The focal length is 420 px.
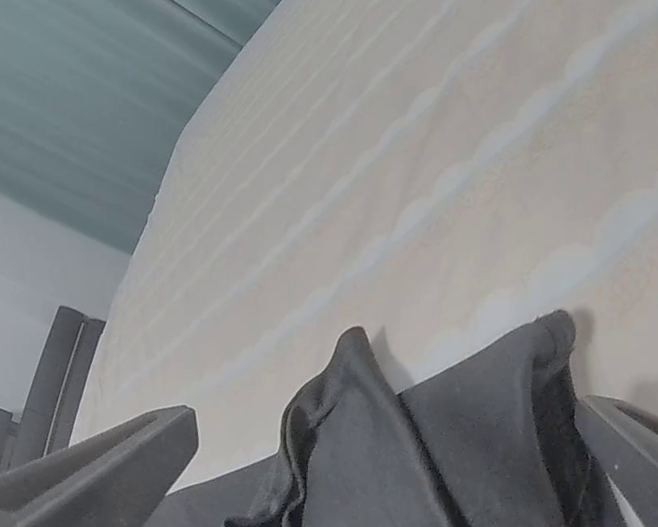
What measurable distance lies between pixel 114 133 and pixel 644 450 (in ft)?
6.728

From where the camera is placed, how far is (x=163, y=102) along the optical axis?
161.4 centimetres

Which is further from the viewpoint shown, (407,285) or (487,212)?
(407,285)

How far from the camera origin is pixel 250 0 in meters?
1.295

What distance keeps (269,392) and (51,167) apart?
2171mm

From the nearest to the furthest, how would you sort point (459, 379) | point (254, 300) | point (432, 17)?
point (459, 379)
point (432, 17)
point (254, 300)

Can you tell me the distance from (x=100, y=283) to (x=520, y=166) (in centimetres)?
251.6

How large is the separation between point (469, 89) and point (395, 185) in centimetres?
7.1

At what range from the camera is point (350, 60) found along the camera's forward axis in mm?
386

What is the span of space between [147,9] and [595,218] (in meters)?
1.671

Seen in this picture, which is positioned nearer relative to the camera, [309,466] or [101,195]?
[309,466]

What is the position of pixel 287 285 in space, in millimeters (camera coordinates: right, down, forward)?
(-30, 16, 303)

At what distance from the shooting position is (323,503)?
187 mm

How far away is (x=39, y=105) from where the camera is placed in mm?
1597

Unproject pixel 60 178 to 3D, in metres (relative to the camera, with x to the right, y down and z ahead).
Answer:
(-1.382, -0.390, 1.921)

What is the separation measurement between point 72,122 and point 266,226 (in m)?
1.801

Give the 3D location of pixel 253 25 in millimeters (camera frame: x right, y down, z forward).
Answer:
(-295, -855, 1368)

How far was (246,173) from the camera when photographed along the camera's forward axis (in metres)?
0.521

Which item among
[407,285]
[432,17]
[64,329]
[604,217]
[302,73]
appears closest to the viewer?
[604,217]

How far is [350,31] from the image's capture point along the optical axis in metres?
0.427

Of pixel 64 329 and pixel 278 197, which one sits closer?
pixel 278 197

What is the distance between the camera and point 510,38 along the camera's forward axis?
0.654 feet

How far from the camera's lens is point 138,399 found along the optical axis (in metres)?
0.535
